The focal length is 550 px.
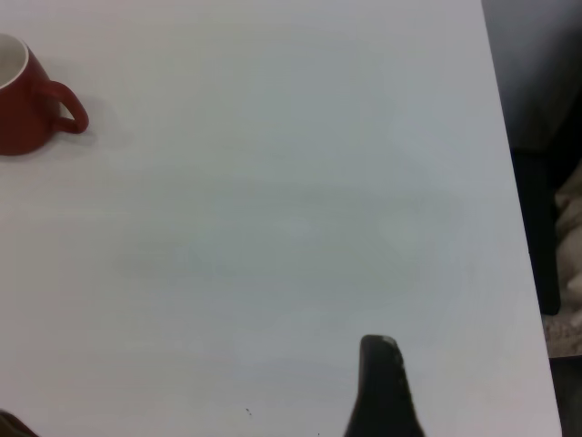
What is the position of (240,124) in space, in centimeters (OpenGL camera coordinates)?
(-4.8, 10.3, -57.8)

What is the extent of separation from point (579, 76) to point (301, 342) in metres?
0.85

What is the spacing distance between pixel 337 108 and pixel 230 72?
125 mm

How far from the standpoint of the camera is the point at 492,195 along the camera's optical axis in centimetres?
55.4

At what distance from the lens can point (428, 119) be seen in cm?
59.4

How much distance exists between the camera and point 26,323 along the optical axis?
46.8 cm

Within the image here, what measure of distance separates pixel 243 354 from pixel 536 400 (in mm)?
246

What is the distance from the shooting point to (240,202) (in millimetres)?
534

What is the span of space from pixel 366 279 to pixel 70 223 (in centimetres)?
27.7

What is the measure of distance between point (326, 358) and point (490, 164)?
0.27 metres

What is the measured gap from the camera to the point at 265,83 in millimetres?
605

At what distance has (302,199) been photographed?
0.54 metres

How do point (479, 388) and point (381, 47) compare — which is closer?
point (479, 388)

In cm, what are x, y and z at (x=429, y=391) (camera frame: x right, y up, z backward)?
(11.8, -13.9, -46.0)

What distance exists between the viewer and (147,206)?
0.53 meters

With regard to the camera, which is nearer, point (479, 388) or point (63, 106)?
point (479, 388)

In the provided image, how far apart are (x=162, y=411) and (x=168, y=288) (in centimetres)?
10.3

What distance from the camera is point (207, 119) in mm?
578

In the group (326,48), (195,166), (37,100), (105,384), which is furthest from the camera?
(326,48)

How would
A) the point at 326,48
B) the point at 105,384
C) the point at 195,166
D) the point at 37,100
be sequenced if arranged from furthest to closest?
1. the point at 326,48
2. the point at 195,166
3. the point at 37,100
4. the point at 105,384

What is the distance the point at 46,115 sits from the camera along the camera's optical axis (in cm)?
52.0

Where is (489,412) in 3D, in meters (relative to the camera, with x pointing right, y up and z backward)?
(0.166, -0.154, -0.455)

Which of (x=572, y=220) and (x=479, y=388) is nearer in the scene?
(x=479, y=388)
